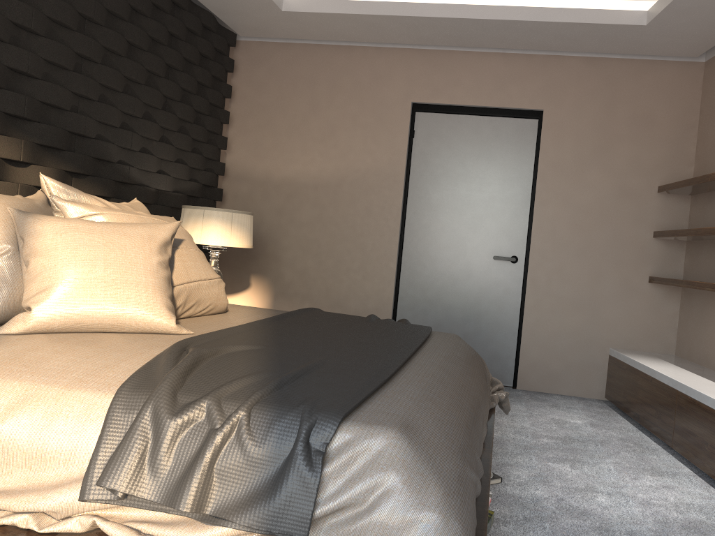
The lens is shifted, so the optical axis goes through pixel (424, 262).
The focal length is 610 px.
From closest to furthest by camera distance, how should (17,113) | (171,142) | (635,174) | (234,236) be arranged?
(17,113) → (234,236) → (171,142) → (635,174)

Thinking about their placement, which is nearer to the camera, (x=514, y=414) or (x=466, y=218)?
(x=514, y=414)

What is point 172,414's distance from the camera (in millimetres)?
1377

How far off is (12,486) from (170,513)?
0.41 meters

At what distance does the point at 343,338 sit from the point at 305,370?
0.56 m

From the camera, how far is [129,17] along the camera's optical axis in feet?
11.4

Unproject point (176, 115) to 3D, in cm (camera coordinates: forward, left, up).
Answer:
(405, 164, 97)

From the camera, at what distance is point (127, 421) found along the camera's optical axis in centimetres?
140

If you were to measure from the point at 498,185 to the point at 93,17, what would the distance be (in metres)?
2.80

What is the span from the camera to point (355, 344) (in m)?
2.09

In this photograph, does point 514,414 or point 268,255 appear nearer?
point 514,414

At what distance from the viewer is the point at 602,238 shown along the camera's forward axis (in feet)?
14.8

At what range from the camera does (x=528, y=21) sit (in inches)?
156

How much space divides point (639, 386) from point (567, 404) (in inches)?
21.9

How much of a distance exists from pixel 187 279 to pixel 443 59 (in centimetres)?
304

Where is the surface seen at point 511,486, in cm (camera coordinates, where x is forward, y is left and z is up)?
(262, -37, -96)

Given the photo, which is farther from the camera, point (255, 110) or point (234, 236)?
point (255, 110)

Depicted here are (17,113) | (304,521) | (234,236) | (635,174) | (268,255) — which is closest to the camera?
(304,521)

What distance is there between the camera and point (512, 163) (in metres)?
4.64

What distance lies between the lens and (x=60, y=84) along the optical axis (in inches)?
119

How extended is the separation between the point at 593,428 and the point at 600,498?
115cm

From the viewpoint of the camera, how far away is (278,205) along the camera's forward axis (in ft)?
16.0

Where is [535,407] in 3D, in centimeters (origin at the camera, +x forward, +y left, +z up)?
(408, -73, -97)
